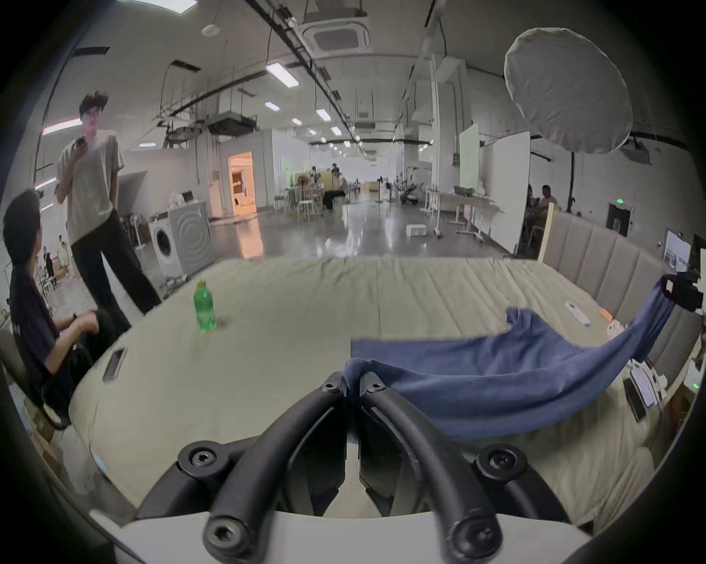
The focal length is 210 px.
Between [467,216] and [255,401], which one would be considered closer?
[255,401]

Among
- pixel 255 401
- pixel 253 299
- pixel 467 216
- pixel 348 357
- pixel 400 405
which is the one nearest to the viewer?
pixel 400 405

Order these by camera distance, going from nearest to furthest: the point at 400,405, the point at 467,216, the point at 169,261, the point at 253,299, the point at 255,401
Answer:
1. the point at 400,405
2. the point at 255,401
3. the point at 253,299
4. the point at 169,261
5. the point at 467,216

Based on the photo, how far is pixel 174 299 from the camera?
2.263 ft

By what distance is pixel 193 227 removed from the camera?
1.939m

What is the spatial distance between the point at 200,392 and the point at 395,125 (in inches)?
325.32

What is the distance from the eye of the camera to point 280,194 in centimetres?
630.6

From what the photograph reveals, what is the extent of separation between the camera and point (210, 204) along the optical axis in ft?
19.021

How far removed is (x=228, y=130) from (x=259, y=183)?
7.270 ft

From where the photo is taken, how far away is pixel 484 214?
327.4 centimetres

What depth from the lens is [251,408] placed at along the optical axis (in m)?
0.319

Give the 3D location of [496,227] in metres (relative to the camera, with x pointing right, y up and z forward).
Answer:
(2.347, 0.906, 2.845)

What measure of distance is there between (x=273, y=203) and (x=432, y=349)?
722.9 cm

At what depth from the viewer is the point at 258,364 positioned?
0.425 metres

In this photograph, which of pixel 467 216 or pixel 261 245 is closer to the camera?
pixel 261 245

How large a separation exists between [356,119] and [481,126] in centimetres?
426.8

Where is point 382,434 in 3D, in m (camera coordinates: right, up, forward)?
(0.012, -0.062, 0.070)

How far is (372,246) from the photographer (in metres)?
2.901

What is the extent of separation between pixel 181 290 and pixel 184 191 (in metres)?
7.418

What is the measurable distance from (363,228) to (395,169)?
4.053 metres

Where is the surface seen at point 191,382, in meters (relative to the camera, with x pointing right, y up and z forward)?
(-0.372, -0.228, 0.349)

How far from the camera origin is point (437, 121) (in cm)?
437.6
